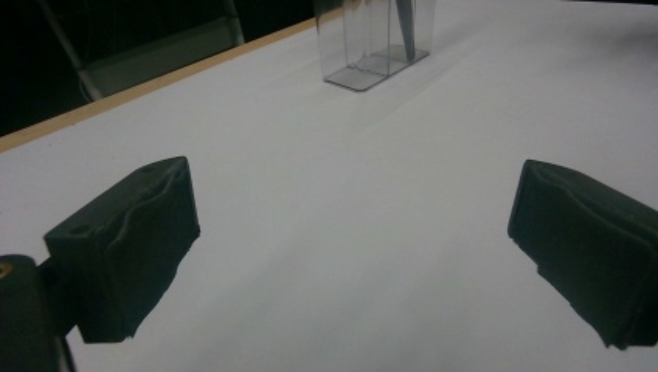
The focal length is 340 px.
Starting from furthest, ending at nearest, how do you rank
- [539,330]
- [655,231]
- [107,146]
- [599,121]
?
[107,146], [599,121], [539,330], [655,231]

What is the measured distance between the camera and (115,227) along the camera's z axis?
0.212 feet

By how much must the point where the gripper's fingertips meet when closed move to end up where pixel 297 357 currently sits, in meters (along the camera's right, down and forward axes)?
(-0.024, 0.074, 0.038)

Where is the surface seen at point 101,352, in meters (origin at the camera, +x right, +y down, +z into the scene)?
(-0.109, 0.080, 0.160)

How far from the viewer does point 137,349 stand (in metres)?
0.159

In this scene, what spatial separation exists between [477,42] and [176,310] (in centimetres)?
43.2

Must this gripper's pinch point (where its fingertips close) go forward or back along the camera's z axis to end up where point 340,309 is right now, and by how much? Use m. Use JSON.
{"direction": "forward", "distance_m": 0.053}

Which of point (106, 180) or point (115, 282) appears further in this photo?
point (106, 180)

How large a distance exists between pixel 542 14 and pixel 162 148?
0.520 metres

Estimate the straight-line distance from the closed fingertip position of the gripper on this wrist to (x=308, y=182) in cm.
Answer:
13.3

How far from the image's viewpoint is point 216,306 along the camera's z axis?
0.173 metres

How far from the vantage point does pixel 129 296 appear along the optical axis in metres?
0.068

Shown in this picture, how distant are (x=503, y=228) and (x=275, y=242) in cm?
13.3

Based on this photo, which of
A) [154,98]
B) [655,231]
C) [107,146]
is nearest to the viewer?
[655,231]

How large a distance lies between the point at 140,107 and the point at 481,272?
0.376 metres

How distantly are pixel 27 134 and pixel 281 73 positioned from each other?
0.302m

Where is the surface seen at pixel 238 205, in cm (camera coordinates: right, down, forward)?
(-6.2, 1.3, 23.1)

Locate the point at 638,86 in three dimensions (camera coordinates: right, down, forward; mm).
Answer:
(276, -90, 299)

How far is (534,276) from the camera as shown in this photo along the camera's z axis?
167mm

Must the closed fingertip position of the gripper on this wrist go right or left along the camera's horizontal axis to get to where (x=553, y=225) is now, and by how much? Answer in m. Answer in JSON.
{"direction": "right", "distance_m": 0.039}

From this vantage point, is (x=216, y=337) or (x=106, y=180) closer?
(x=216, y=337)

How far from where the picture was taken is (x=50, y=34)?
1.279 m

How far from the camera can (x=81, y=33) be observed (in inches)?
53.61

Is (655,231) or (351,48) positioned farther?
(351,48)

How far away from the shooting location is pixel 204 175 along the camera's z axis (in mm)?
261

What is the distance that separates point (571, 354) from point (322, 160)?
0.607ft

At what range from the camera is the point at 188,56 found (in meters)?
1.700
